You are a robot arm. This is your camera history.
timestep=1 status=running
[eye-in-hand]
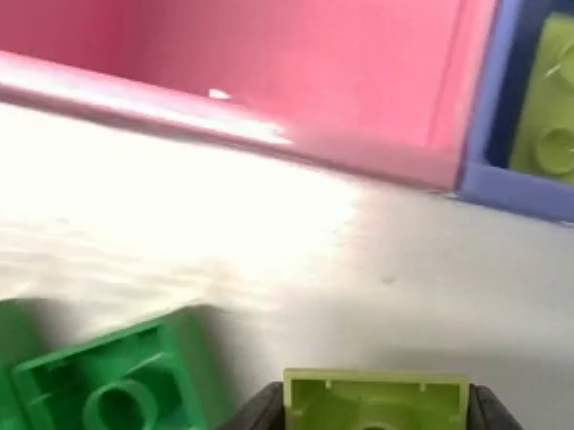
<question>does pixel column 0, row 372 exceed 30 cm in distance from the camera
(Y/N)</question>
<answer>N</answer>
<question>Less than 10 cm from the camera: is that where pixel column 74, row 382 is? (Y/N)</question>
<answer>N</answer>
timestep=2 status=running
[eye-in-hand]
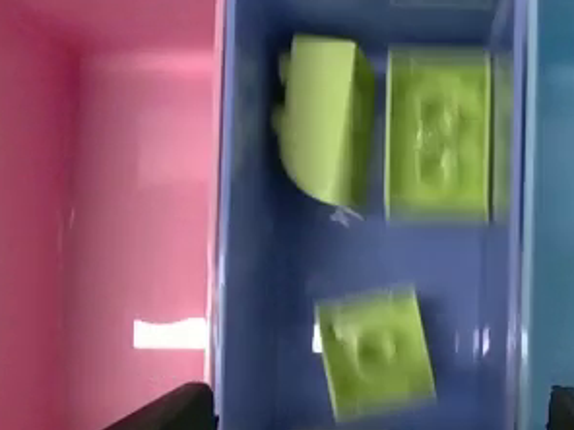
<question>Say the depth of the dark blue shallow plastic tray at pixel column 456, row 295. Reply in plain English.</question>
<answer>It's roughly 24.4 cm from the lens.</answer>
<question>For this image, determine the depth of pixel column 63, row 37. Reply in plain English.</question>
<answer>About 26.9 cm.</answer>
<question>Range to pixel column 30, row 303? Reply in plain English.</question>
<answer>Roughly 25.4 cm from the viewpoint.</answer>
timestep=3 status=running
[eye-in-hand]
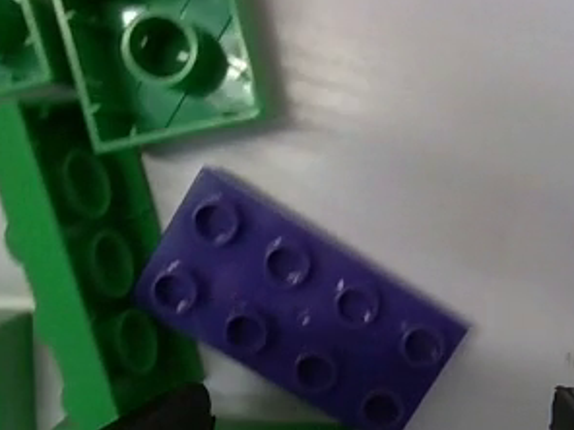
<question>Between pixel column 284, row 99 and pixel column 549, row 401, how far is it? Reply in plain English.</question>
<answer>About 8.8 cm.</answer>
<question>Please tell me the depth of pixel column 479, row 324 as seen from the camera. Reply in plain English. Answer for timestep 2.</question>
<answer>24.0 cm from the camera.</answer>
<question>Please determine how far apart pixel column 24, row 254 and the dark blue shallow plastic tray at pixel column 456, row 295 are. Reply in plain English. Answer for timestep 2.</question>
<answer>It's about 13.7 cm.</answer>
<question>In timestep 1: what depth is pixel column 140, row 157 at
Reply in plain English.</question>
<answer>Maybe 17.6 cm.</answer>
